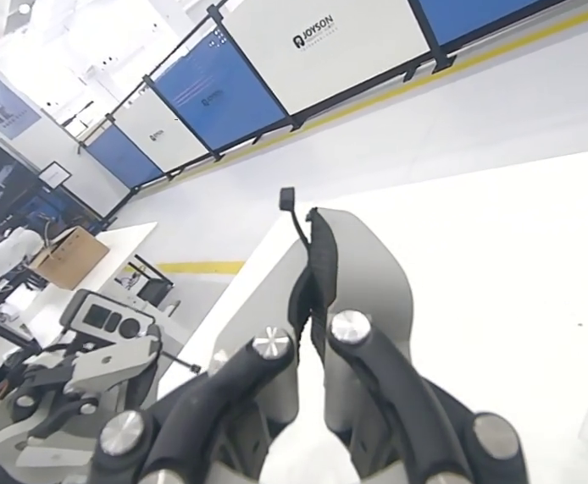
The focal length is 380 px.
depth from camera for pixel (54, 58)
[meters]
About 5.00 m.
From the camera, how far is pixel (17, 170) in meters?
About 4.15 m.
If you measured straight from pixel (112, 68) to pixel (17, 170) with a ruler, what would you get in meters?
About 1.90 m.
